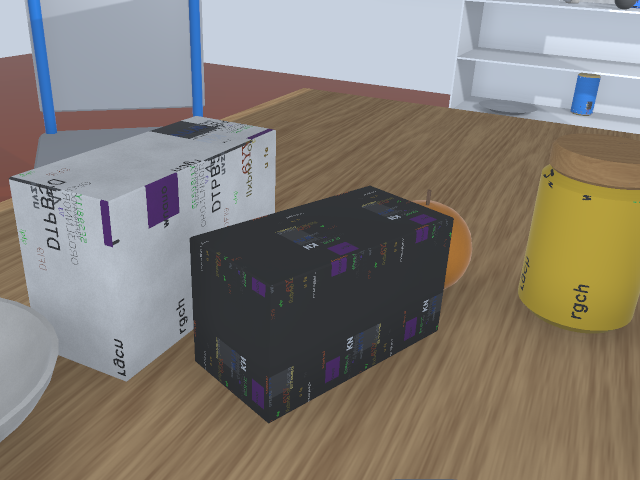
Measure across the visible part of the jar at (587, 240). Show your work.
Actual size ≈ 12.2 cm
Edges: (570, 330), (609, 135)
Apparent size = sqrt((609 - 570)^2 + (330 - 135)^2) = 199 px
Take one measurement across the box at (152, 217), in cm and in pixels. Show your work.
Actual size ≈ 11.7 cm
Edges: (127, 139), (189, 330)
Apparent size = sqrt((189 - 127)^2 + (330 - 139)^2) = 201 px
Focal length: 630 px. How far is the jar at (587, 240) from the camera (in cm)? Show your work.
Distance from the camera = focal length * actual size / apparent size = 630 * 12.2 / 199 = 38.6 cm
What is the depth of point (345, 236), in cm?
32.3
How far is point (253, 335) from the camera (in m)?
0.292
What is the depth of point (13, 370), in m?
0.314
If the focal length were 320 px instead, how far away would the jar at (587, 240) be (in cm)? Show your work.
Distance from the camera = focal length * actual size / apparent size = 320 * 12.2 / 199 = 19.6 cm
